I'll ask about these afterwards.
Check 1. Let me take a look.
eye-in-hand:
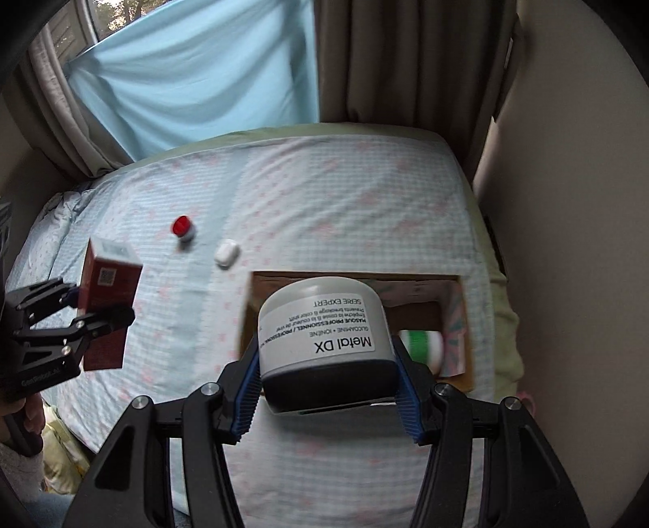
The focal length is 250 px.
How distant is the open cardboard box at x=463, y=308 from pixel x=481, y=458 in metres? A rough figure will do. 0.27 meters.
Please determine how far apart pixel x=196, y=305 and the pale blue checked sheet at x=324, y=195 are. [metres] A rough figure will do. 0.36 meters.
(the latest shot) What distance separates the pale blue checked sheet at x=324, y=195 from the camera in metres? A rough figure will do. 0.54 meters.
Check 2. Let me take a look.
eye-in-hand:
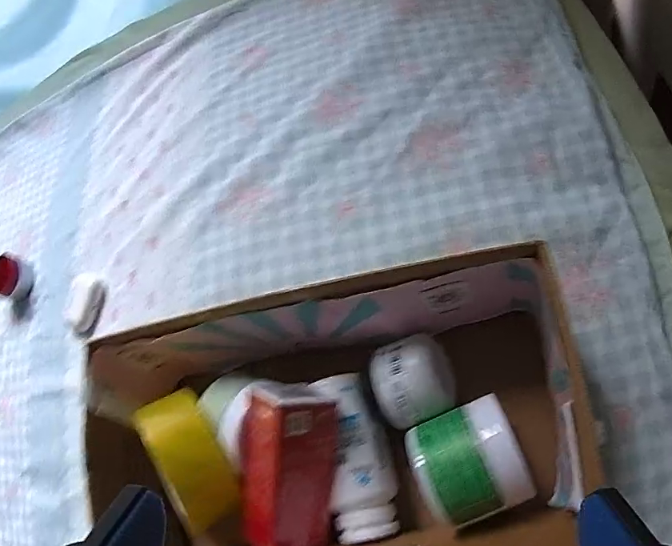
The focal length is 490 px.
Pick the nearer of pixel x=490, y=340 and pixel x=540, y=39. Pixel x=490, y=340.
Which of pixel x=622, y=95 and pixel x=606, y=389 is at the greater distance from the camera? Pixel x=622, y=95.
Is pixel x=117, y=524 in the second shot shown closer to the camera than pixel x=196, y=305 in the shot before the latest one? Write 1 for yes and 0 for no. 1
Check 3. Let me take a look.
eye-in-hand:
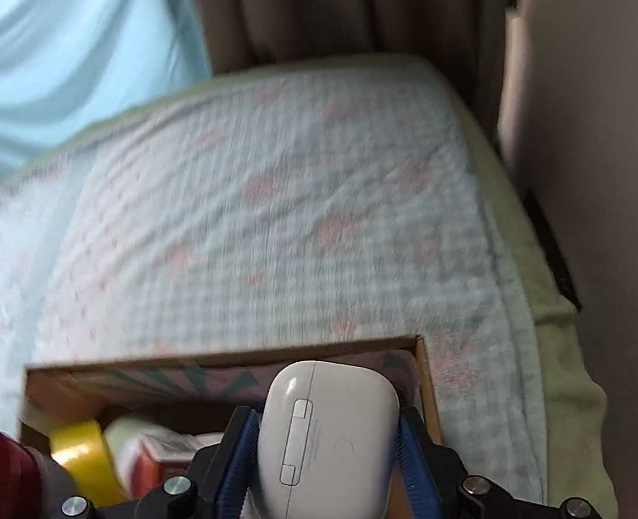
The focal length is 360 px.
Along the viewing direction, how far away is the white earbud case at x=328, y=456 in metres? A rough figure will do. 0.09 meters.
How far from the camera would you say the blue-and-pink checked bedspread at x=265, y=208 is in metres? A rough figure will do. 0.38 meters.
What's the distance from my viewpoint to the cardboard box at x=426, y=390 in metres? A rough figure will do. 0.16 meters.
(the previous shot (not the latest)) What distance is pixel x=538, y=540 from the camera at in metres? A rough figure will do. 0.21 meters.
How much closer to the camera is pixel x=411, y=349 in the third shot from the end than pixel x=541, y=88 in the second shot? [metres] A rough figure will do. 0.07 meters.
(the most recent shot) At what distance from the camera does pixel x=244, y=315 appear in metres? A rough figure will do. 0.32 meters.
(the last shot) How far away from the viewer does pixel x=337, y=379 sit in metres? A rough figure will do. 0.11 meters.
